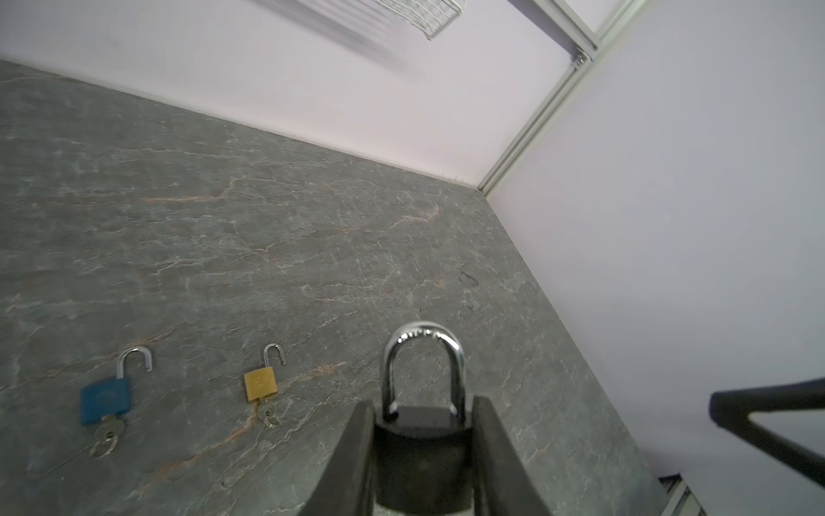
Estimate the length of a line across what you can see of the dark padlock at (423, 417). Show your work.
Actual size ≈ 2.7 cm
Endpoints: (376, 419), (466, 417)
Size in pixels = sqrt((466 - 376)^2 + (419 - 417)^2) = 90 px
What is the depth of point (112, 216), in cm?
30.2
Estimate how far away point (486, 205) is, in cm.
80.6
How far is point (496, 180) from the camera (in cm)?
84.9
